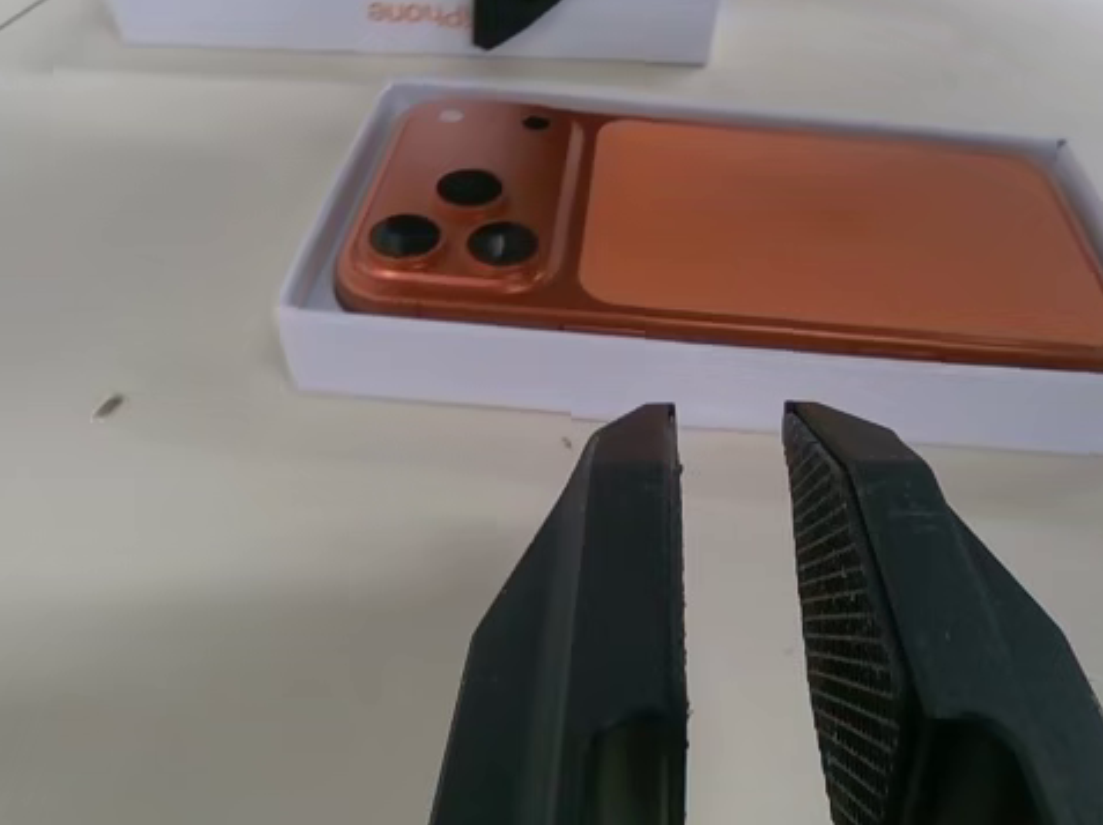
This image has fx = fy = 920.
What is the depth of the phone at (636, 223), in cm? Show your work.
True size: about 16.3 cm
Endpoints: (367, 200), (1099, 264)
Size in the image = sqrt((1099 - 367)^2 + (264 - 200)^2) = 735 px
Distance = focal length * true size / size in the image = 920 * 16.3 / 735 = 20.4 cm
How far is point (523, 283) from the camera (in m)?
0.18
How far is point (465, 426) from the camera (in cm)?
18.1
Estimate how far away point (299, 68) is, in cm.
27.8
